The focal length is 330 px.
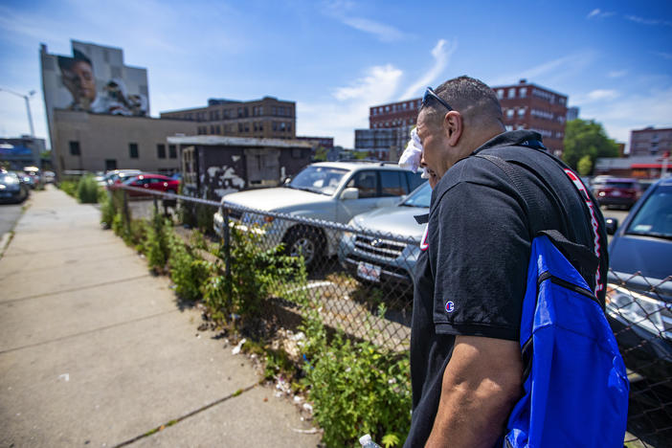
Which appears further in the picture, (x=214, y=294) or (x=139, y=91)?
(x=139, y=91)

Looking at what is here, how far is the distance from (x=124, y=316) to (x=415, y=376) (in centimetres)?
415

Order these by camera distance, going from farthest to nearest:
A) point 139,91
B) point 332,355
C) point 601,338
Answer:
point 139,91 → point 332,355 → point 601,338

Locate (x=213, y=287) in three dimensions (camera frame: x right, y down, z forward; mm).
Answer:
(-1374, 716, 3703)

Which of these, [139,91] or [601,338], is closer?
[601,338]

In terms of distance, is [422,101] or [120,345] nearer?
[422,101]

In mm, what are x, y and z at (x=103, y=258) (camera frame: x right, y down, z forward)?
(-4594, 691, 6512)

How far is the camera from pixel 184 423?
8.04ft

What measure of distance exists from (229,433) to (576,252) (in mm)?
2515

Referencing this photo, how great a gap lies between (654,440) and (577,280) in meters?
2.13

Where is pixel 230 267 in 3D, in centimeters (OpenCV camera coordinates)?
(-116, 48, 362)

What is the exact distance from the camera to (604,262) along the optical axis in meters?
1.25

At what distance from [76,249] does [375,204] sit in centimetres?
664

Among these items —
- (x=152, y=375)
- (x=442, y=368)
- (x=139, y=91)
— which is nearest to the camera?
(x=442, y=368)

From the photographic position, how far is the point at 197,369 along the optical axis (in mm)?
3072

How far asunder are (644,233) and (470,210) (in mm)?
4051

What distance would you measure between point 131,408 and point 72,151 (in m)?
47.4

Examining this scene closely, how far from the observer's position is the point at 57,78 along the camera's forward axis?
199 feet

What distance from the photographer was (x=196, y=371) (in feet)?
9.99

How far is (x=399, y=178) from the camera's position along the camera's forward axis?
6.77 metres

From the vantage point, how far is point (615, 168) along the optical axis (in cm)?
7238

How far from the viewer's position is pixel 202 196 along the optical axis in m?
9.17

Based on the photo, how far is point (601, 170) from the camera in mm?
73438
